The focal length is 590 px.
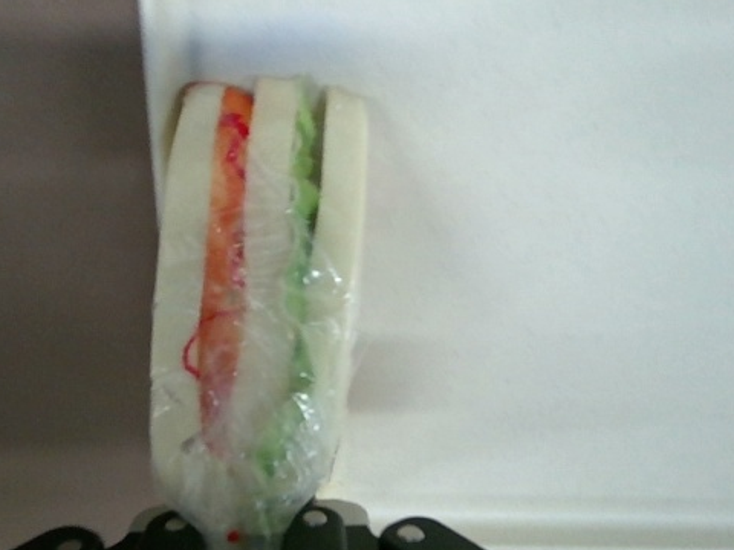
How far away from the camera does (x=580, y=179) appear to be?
18.6 cm

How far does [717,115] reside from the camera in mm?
180

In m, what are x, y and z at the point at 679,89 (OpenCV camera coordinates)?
(0.091, -0.054, 0.176)

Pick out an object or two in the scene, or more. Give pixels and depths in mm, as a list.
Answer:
- sandwich (259, 313): 128 mm

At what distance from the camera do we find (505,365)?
21.3 centimetres

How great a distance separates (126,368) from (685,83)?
8.00 inches

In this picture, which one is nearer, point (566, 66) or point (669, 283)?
point (566, 66)

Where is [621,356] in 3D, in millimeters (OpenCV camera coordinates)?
(90, 29, 213)

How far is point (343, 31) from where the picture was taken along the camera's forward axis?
164 millimetres

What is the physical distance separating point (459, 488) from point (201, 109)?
0.171 metres

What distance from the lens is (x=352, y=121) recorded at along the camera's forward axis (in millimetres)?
162

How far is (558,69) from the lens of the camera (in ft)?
0.564

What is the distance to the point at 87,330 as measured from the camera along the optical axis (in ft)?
0.664

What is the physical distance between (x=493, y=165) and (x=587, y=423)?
0.354 feet

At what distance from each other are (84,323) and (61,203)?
0.142ft

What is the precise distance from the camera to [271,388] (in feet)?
0.405

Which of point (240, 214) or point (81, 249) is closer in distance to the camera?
point (240, 214)

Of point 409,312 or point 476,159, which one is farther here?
point 409,312
